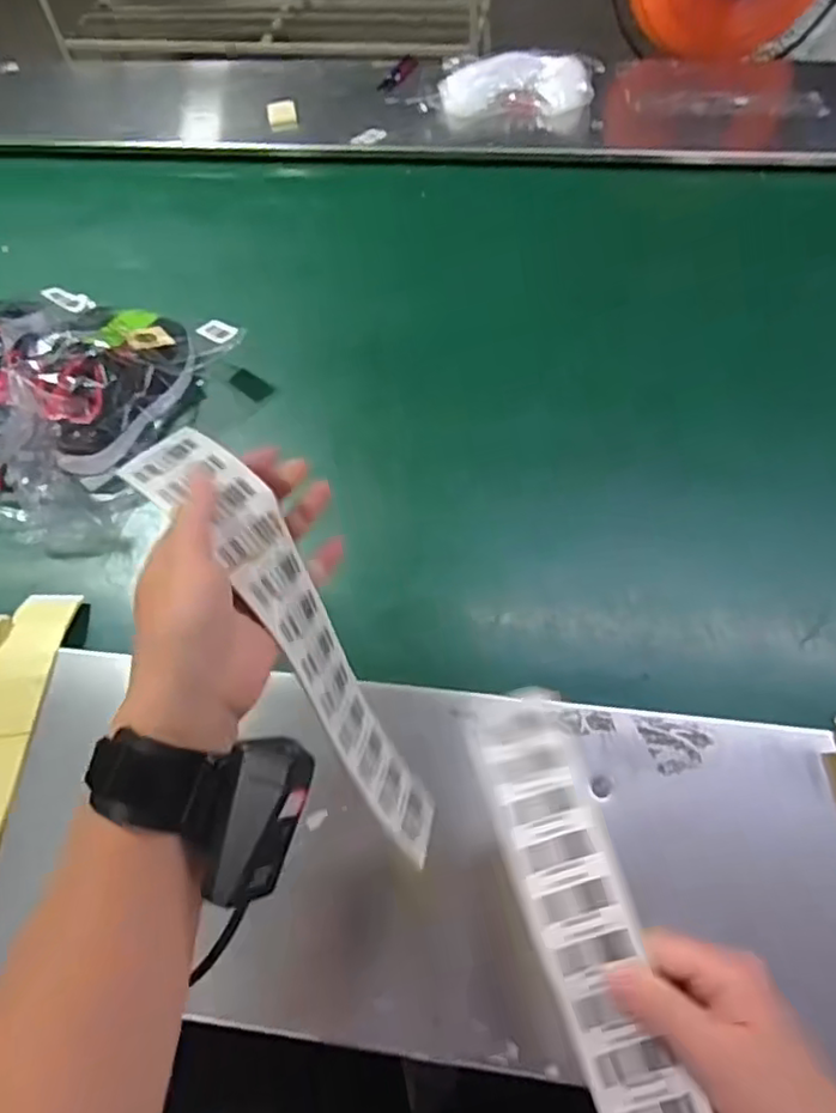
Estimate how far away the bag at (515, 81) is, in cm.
104.6
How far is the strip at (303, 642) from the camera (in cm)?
42.2
